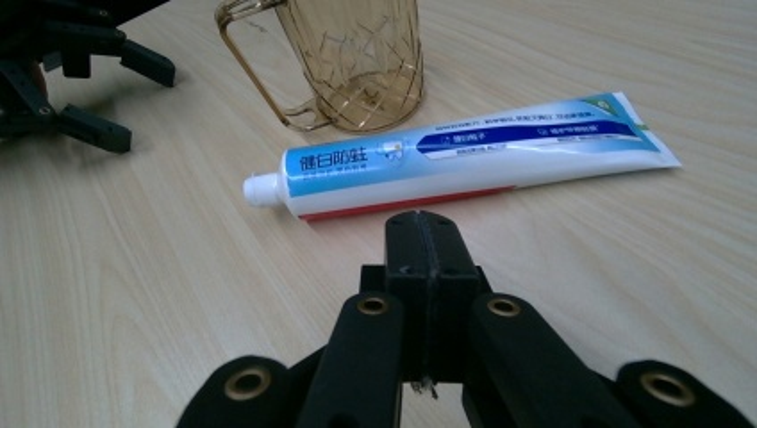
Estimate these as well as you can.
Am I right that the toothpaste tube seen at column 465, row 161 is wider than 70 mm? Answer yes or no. no
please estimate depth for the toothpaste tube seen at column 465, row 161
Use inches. 7.2 in or so.
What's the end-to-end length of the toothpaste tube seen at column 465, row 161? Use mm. About 208 mm, I think.
